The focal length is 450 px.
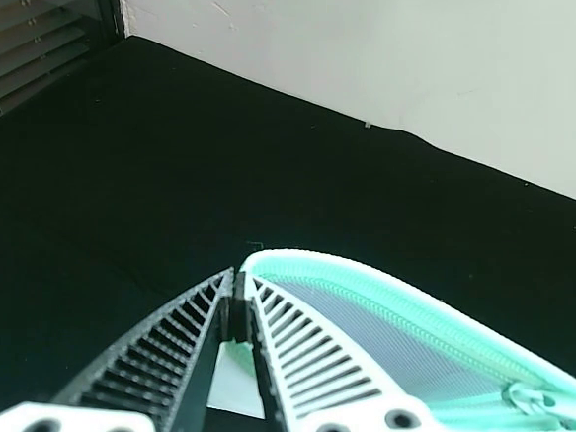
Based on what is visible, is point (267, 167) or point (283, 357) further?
point (267, 167)

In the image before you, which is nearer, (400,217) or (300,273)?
(300,273)

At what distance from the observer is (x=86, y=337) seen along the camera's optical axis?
342 millimetres

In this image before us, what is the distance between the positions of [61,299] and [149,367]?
0.305 meters

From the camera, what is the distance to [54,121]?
449 mm

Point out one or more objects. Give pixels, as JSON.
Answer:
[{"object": "teal pouch", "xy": [389, 337]}]

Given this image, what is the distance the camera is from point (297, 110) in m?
0.503

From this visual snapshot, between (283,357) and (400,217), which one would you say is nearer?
(283,357)

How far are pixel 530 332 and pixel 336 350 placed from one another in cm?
34.3

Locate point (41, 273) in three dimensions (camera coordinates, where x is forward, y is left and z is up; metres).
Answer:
(0.365, 0.204, -0.047)

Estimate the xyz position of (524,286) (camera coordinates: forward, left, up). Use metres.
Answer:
(0.405, -0.206, -0.061)

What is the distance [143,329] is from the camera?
104mm

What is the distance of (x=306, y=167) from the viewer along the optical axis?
0.465 metres

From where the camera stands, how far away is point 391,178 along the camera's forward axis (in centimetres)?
46.6

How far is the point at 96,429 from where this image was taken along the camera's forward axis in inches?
2.70

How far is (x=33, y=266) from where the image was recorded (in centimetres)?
36.7

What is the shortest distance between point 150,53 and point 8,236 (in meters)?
0.264

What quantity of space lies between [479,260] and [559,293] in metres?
0.069
